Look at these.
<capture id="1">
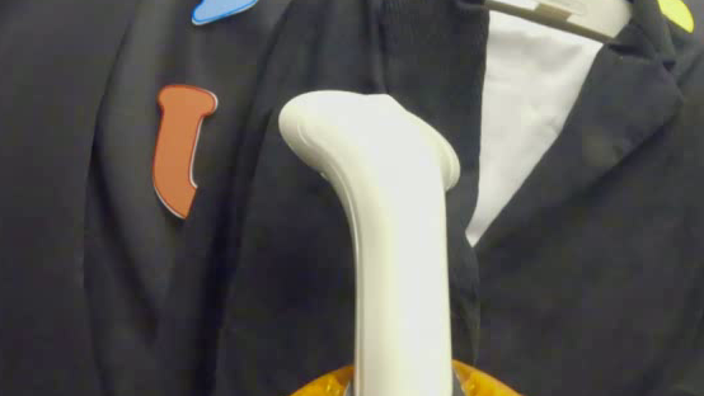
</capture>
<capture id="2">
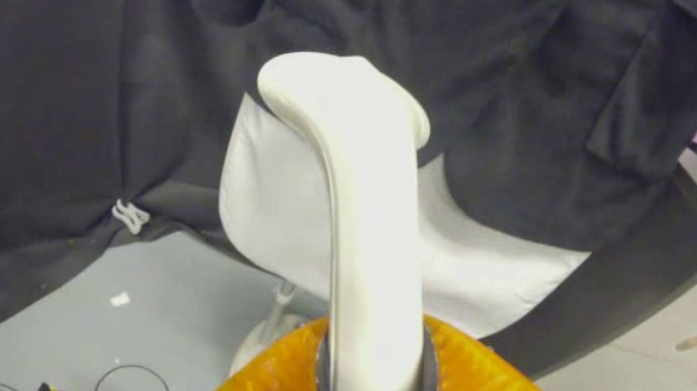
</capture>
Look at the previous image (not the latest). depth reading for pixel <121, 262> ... 82.6 cm
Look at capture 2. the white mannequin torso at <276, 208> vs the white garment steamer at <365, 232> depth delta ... 20.4 cm
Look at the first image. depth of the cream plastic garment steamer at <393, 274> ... 12.1 cm
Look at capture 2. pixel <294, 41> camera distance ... 23.7 cm
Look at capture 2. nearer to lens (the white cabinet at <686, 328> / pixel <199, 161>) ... The white cabinet at <686, 328>
